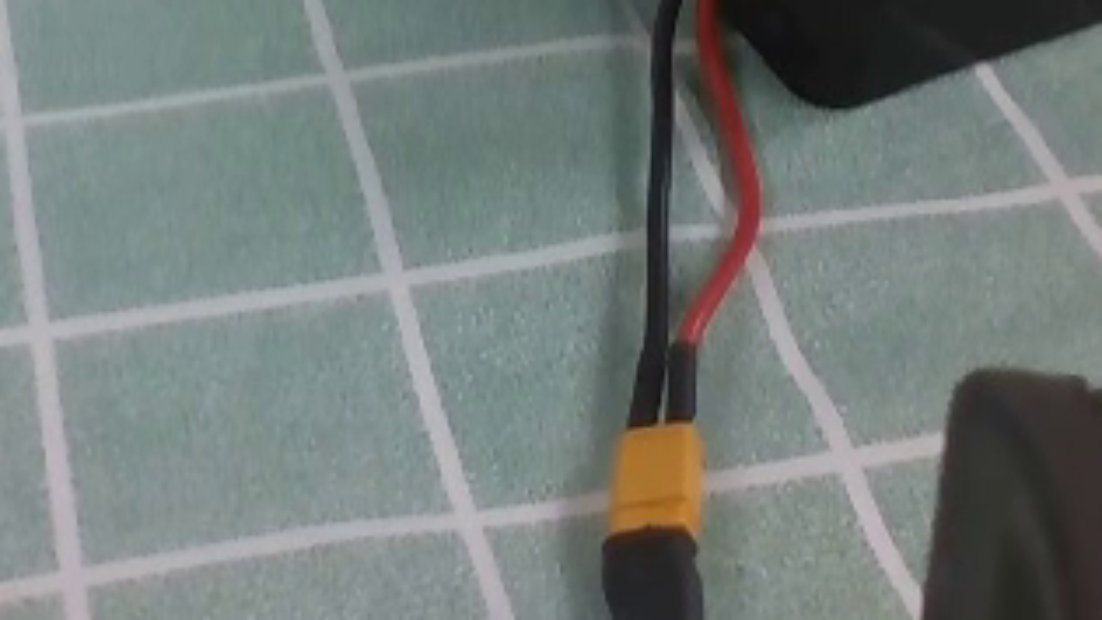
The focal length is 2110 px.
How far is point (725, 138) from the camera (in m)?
0.302
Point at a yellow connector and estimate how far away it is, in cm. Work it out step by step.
Pixel: (659, 457)
Endpoints: (613, 481), (701, 481)
Apparent size = 701 − 613 = 88 px
Real size ≈ 1.0 cm
Distance from the camera = focal length × real size ÷ apparent size = 2110 × 1.0 ÷ 88 = 24.0 cm
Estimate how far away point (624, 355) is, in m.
0.274
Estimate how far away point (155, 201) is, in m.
0.295
